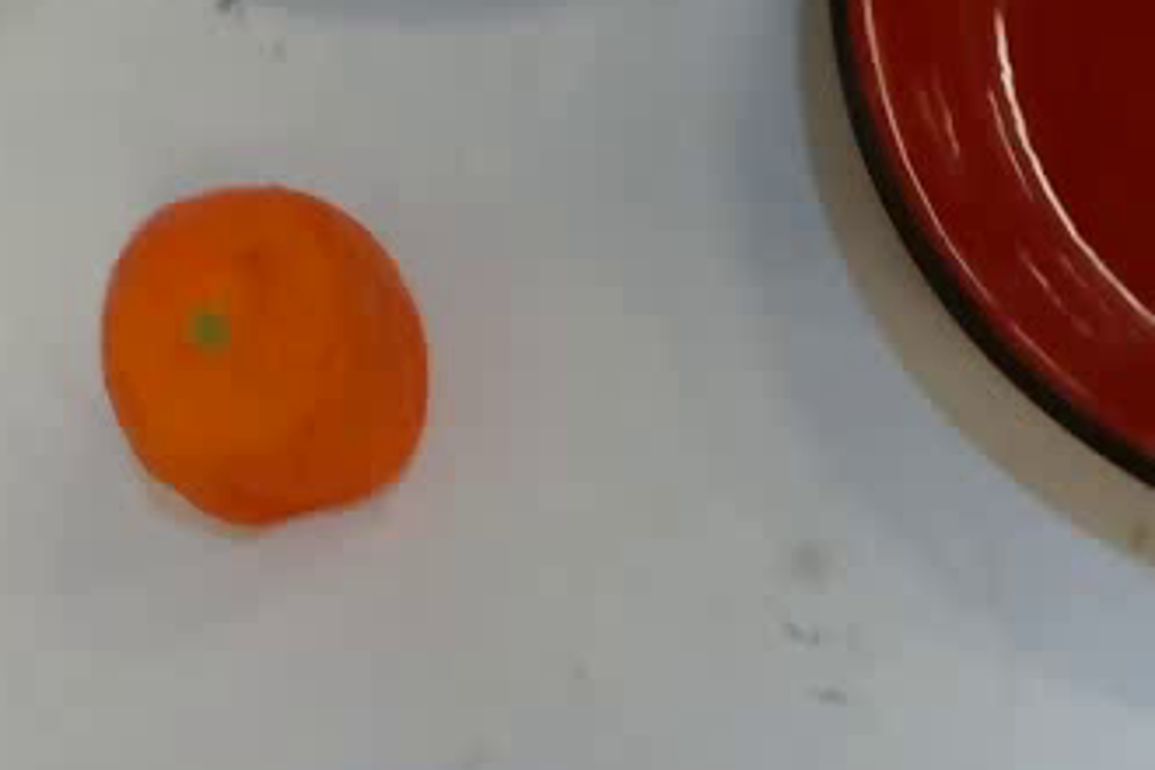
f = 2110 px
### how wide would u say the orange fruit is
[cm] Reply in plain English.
That'd be about 6.4 centimetres.

